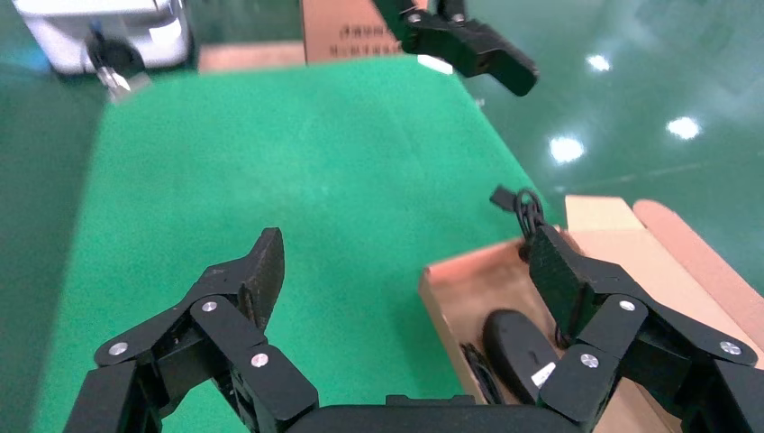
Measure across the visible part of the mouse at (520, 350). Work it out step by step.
True size ≈ 6.0 cm
Endpoints: (496, 372), (542, 333)
Apparent size = √((542 - 496)² + (372 - 333)²) = 60 px
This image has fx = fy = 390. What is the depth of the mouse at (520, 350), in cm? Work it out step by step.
Depth = focal length · true size / apparent size = 390 · 6.0 / 60 = 39.0 cm
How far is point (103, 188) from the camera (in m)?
0.510
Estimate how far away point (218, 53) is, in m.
1.925
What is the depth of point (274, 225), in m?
0.494
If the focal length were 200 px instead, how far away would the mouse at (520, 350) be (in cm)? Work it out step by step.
Depth = focal length · true size / apparent size = 200 · 6.0 / 60 = 20.0 cm
